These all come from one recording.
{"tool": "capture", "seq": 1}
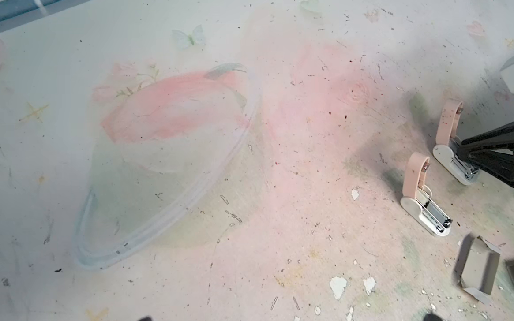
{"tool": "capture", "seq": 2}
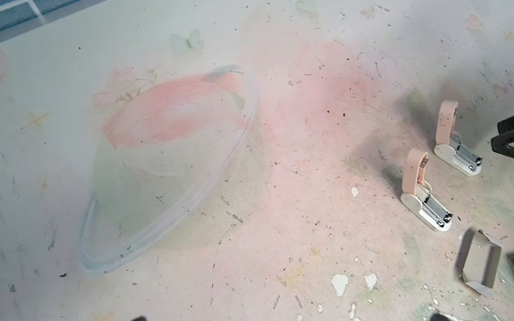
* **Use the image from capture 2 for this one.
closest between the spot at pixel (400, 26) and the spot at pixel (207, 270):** the spot at pixel (207, 270)
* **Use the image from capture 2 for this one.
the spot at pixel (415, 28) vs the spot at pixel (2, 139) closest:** the spot at pixel (2, 139)
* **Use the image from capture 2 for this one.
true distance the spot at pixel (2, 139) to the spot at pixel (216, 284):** 269 mm
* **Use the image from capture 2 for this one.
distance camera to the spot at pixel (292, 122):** 376 mm
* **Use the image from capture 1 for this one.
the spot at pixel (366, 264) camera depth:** 319 mm
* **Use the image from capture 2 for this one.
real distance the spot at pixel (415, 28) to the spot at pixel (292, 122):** 279 mm
